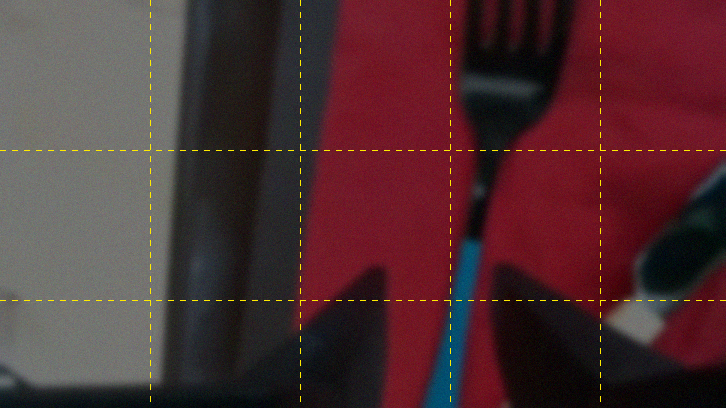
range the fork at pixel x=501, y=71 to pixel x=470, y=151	2.2 cm
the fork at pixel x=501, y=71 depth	12.0 cm
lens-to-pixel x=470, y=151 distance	12.8 cm
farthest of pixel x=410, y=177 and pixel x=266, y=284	pixel x=266, y=284
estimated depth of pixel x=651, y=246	11.4 cm
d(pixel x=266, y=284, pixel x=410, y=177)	7.7 cm
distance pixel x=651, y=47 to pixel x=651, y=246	4.9 cm
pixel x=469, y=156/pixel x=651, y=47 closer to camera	pixel x=651, y=47
